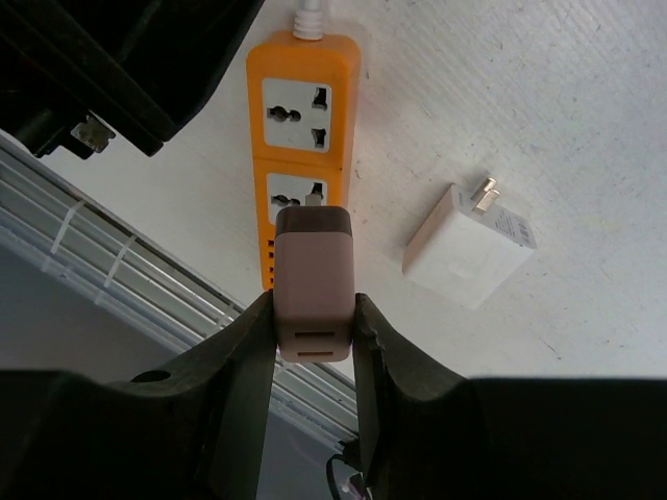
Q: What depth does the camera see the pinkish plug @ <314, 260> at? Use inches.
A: 5.2 inches.
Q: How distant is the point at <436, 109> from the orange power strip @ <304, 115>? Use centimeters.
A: 7.0 centimeters.
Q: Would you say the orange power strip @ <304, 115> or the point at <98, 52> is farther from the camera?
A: The orange power strip @ <304, 115>.
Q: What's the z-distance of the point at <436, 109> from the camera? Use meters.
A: 0.213 meters.
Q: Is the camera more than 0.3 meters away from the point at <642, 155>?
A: No.
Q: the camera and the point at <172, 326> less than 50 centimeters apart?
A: Yes.
